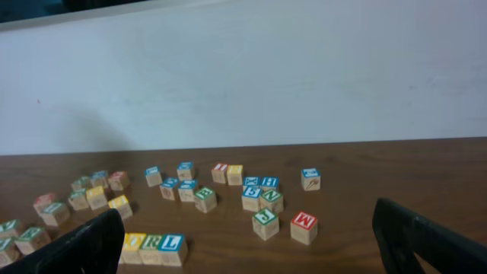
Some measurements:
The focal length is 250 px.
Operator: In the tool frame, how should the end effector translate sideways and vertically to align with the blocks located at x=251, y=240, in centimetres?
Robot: right 1.5 and down 23.2
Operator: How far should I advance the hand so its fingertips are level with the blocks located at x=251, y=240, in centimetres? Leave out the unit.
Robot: 20.7
